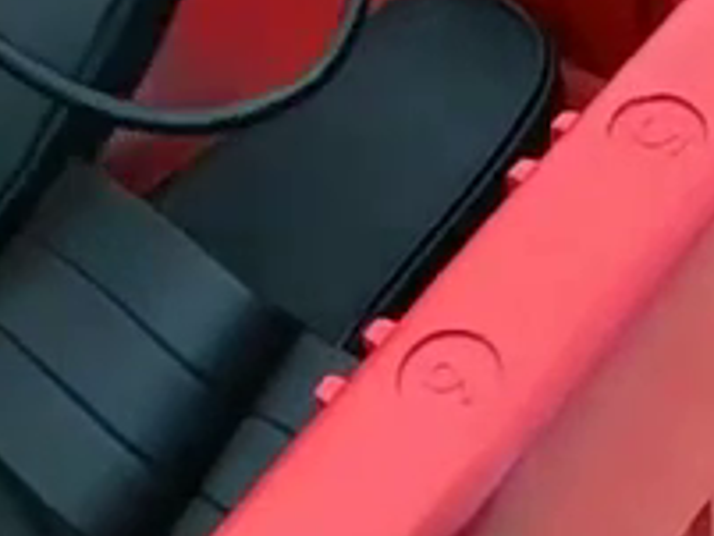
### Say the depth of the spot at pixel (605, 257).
~10.4 centimeters

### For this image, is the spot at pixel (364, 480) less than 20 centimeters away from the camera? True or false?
True

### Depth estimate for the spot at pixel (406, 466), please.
~9.6 centimeters

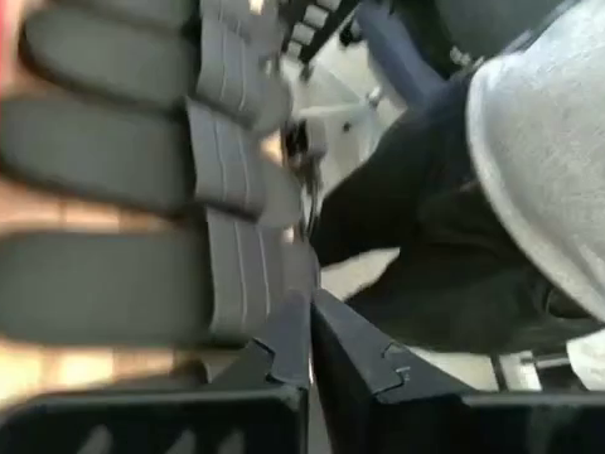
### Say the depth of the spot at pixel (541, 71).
~49.9 centimeters

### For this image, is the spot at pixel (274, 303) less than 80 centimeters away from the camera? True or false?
True

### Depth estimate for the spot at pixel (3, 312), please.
~25.7 centimeters

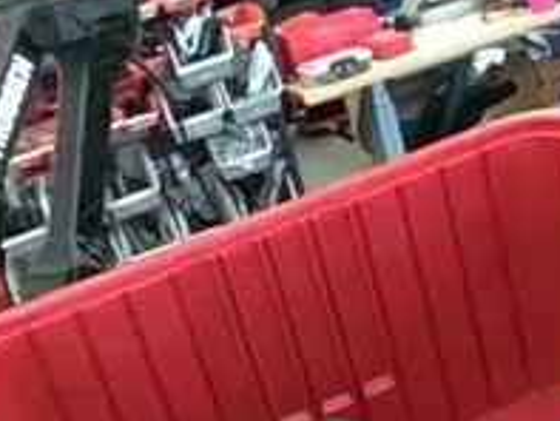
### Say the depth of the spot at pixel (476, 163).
~59.5 centimeters

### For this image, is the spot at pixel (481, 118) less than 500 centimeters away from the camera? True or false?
True

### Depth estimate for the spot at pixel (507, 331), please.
~61.6 centimeters

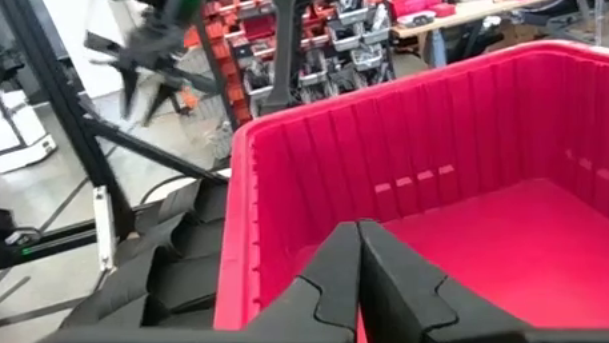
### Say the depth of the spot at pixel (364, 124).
~49.5 centimeters

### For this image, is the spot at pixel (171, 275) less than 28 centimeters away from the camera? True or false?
False

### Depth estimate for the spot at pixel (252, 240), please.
~29.5 centimeters

